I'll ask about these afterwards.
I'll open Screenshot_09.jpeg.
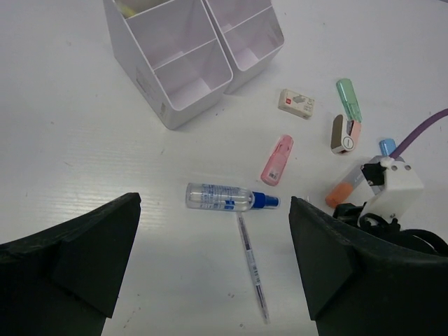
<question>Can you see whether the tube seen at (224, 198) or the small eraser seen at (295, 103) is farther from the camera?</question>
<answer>The small eraser.</answer>
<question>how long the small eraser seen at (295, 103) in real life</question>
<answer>2.3in.</answer>
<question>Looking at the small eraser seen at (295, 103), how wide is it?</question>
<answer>1.3in.</answer>
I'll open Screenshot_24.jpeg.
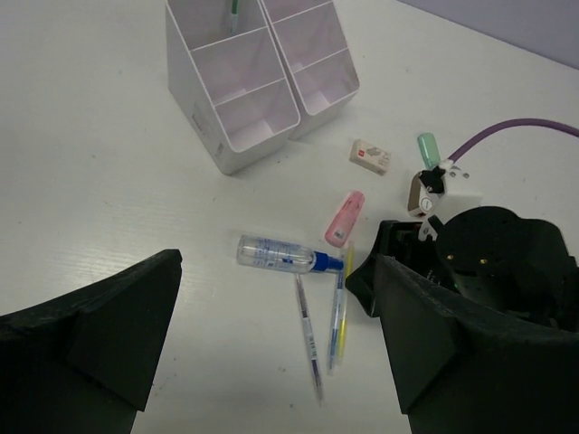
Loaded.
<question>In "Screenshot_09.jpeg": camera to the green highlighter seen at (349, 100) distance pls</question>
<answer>18.8in.</answer>
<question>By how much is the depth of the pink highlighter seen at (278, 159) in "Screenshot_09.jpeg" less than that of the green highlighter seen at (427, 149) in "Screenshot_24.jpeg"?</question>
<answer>5.2in.</answer>
